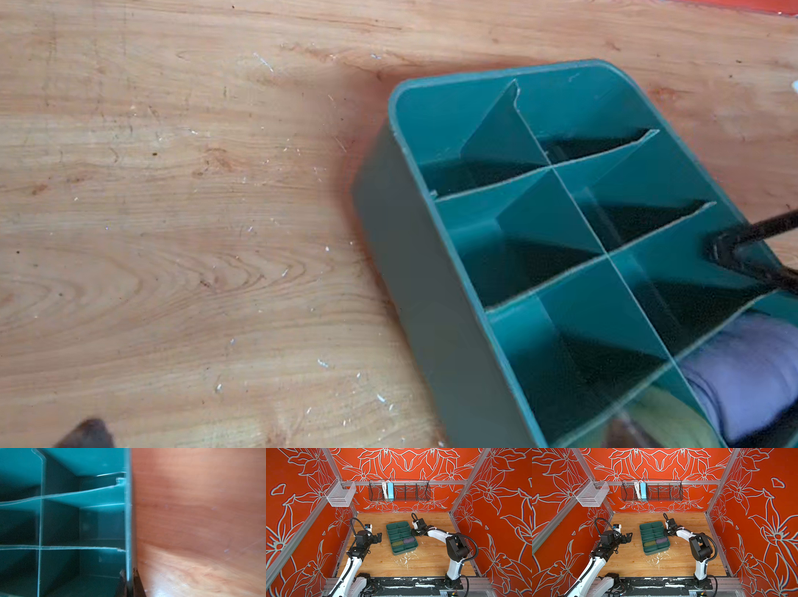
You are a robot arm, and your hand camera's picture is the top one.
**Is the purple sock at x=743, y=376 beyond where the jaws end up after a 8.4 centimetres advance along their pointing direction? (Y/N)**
Y

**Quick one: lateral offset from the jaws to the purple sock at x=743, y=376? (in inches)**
right: 9 inches

